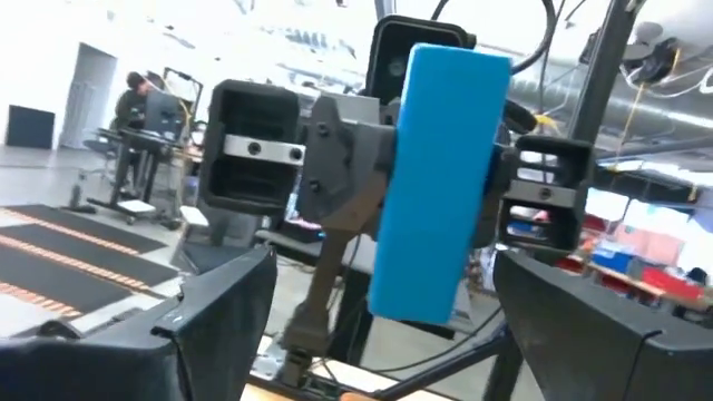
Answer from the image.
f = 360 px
What's your best estimate of how long the blue block at (457, 77) is (centimetres)? Round it.
Answer:
8 cm.
What's the z-distance of the blue block at (457, 77) from the camera (centimetres)? Round it.
Answer:
9 cm.
Planning a pinch grasp: is the blue block at (457, 77) narrower than the 4 cm finger gap? True or false?
Answer:
True.
